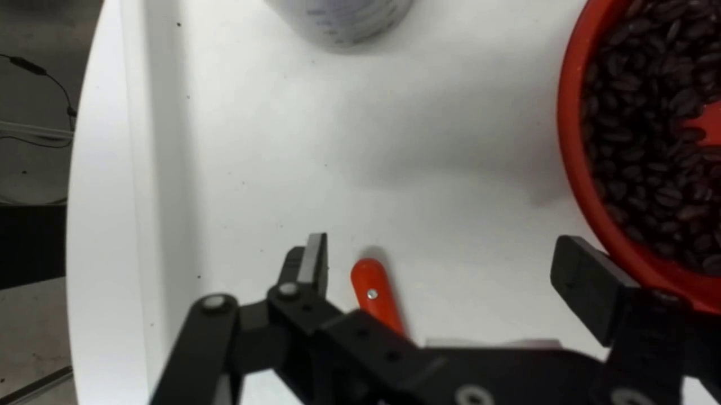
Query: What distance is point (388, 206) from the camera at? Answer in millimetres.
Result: about 215 mm
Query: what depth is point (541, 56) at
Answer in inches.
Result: about 8.1 in
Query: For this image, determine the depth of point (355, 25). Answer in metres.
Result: about 0.181 m
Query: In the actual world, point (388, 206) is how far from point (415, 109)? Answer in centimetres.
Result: about 5.1 cm
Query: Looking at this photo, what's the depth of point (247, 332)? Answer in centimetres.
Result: about 10.6 cm
